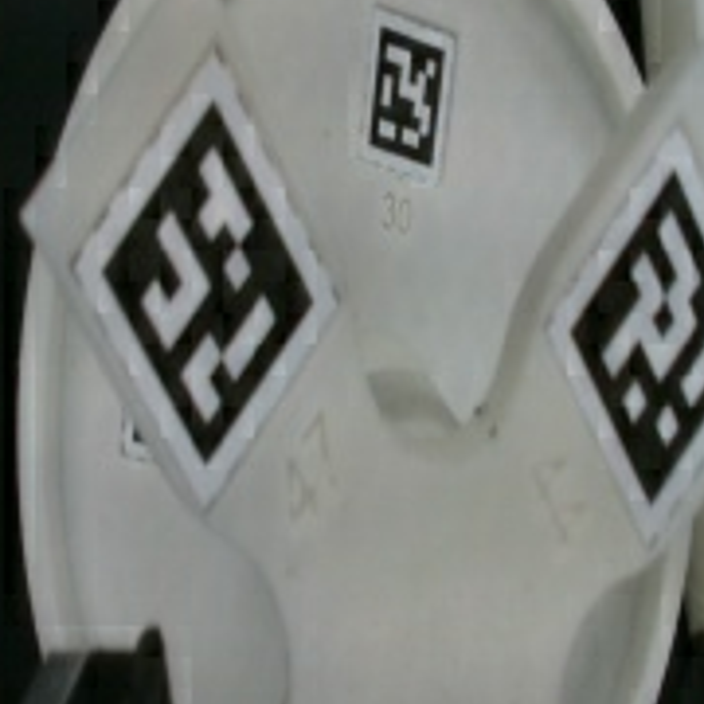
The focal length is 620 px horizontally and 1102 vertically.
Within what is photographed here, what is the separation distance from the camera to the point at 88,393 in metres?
0.19

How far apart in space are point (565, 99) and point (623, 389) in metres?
0.12

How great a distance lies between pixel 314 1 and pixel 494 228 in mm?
66

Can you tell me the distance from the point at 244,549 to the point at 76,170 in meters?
0.04

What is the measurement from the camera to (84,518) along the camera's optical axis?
0.621 ft

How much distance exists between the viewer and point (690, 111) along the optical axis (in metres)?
0.08

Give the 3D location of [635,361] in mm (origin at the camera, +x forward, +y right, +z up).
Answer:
(86, 40, -1)

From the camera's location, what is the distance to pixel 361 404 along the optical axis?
3.29 inches

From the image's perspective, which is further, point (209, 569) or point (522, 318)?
point (209, 569)

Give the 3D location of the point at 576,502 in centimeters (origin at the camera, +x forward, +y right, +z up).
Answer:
(8.6, 3.2, -1.2)

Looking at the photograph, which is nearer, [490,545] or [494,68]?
[490,545]

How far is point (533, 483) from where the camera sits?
85 mm

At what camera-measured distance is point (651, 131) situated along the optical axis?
8.5 centimetres

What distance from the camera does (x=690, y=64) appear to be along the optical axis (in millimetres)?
84

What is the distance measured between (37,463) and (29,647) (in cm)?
4.2

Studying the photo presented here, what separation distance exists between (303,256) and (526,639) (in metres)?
0.04

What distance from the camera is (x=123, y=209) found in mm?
81

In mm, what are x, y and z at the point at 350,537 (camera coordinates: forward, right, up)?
(85, 0, -14)

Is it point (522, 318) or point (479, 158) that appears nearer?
point (522, 318)

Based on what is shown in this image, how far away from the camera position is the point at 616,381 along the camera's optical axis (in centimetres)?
8.6
